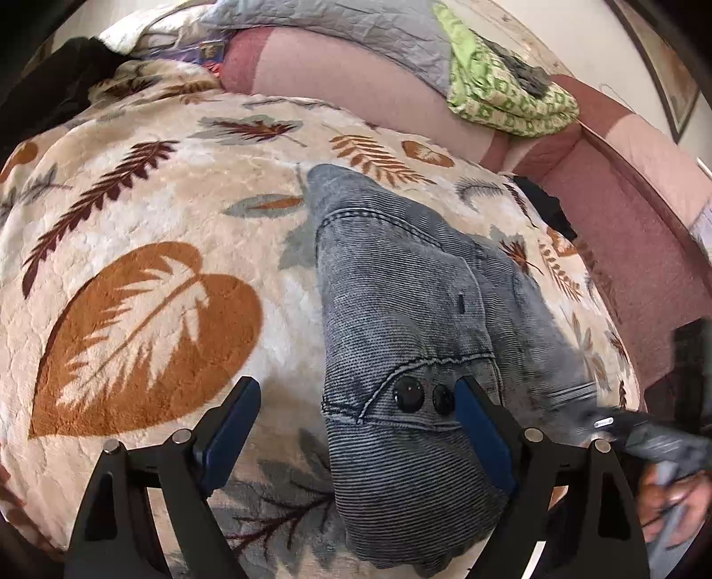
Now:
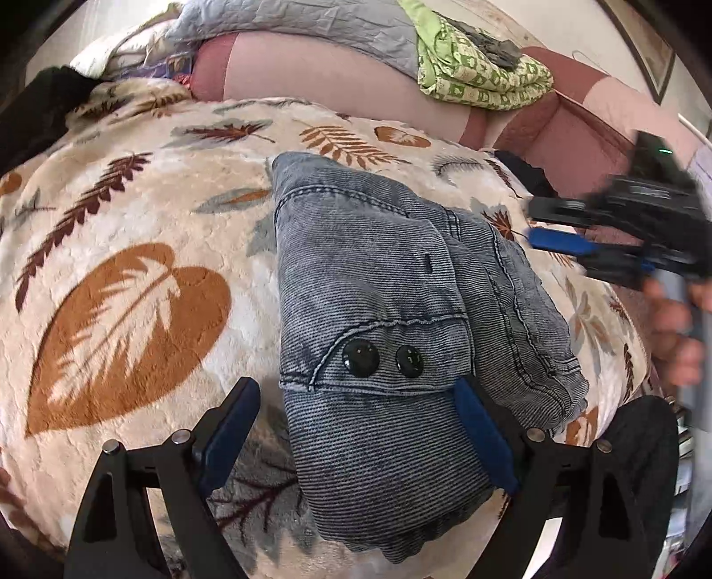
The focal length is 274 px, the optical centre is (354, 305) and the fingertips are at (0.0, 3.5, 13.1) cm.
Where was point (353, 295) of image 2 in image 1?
[403, 332]
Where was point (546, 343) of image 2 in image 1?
[557, 380]
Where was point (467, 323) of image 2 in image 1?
[494, 361]
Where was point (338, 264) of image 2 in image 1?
[388, 298]
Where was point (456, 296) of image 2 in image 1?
[485, 336]
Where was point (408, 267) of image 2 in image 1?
[444, 306]
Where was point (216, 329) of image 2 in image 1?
[247, 346]
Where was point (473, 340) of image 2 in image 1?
[497, 376]
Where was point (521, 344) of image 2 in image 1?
[534, 381]
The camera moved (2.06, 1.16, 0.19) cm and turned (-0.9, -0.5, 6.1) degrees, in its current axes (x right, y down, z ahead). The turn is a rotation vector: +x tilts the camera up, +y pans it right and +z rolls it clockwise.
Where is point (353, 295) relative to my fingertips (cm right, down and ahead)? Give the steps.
In image 1: (403, 332)
Lens distortion: small
Corrected for the turn = (403, 332) rotated by (0.9, 0.5, -6.1) degrees = (408, 322)
Shift in x = 408 − 353 = 55 px
Pixels from centre = 408 − 354 = 54 px
Depth = (focal length × move right − pixels from centre × move ahead) ÷ shift = (274 × 2.06 − 54 × 0.19) ÷ 55 = (564.44 − 10.26) ÷ 55 = 554.18 ÷ 55 = 10.1 cm
Right of the camera = (x − centre x) × depth ÷ focal length = (353 − 354) × 10.1 ÷ 274 = 0.0 cm
Down from the camera = (y − centre y) × depth ÷ focal length = (295 − 305) × 10.1 ÷ 274 = -0.4 cm
Offset = (right, down, depth) − fingertips = (0.0, -0.4, 10.1) − (0.0, 3.5, 13.1) = (0.0, -3.9, -3.0) cm
Is that point where the fingertips would close? no
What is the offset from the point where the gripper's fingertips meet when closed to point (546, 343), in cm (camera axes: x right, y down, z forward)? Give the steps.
In image 1: (557, 380)
Lens distortion: too large to triangulate
Depth ≈ 13.6 cm
Right of the camera ≈ 11.7 cm
Down from the camera ≈ 2.3 cm
Offset = (right, down, depth) − fingertips = (11.7, 2.3, 13.6) − (0.0, 3.5, 13.1) = (11.7, -1.2, 0.5) cm
Is that point where the fingertips would close? no
